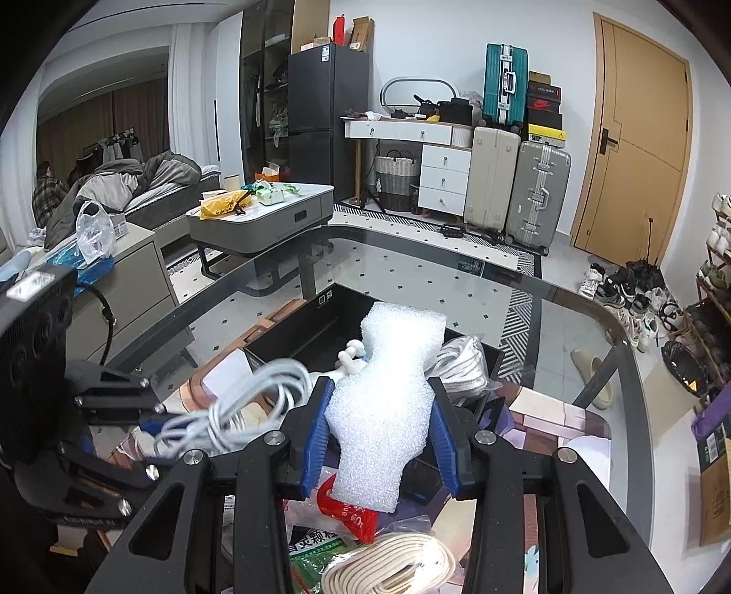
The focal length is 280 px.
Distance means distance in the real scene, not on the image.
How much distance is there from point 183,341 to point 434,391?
38.7cm

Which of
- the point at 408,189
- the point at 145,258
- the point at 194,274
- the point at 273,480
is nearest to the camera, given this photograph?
the point at 273,480

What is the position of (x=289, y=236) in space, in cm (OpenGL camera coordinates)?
(-39.0, 35.0, -114.7)

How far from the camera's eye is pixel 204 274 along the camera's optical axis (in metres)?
1.28

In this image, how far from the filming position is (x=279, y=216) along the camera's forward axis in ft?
3.43

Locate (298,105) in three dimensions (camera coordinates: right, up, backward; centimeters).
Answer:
(-68.1, 178.3, -179.9)

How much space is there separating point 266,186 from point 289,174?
146.6 cm

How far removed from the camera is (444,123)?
1.49 metres

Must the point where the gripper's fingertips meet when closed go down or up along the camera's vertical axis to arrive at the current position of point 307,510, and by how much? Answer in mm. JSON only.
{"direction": "down", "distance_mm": 92}

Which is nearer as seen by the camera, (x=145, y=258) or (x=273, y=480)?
(x=273, y=480)

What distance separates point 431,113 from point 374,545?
2.14 m

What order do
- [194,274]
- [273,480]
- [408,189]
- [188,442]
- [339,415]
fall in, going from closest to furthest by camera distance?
[273,480] → [339,415] → [188,442] → [194,274] → [408,189]

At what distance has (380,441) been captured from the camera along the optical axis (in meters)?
0.09

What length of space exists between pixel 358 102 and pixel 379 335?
2.51 metres

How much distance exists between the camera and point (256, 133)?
86.43 inches

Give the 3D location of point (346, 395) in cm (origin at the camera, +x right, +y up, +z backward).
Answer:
(-1.2, -2.9, -10.1)

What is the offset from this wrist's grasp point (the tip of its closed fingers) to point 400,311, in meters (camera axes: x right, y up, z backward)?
(0.009, 0.039, -0.003)

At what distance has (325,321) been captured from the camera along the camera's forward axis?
0.940 feet

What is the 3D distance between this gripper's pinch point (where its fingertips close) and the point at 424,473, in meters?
0.07

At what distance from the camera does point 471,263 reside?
1.698 feet

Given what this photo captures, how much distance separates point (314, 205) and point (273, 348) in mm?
1143

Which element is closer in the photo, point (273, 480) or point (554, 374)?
point (273, 480)

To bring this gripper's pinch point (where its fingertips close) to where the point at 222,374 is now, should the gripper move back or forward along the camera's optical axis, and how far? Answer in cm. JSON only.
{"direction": "forward", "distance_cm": 13.8}

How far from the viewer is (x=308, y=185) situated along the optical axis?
132.7cm

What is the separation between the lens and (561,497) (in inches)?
1.92

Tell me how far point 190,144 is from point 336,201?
7.342 feet

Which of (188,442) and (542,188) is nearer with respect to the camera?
(188,442)
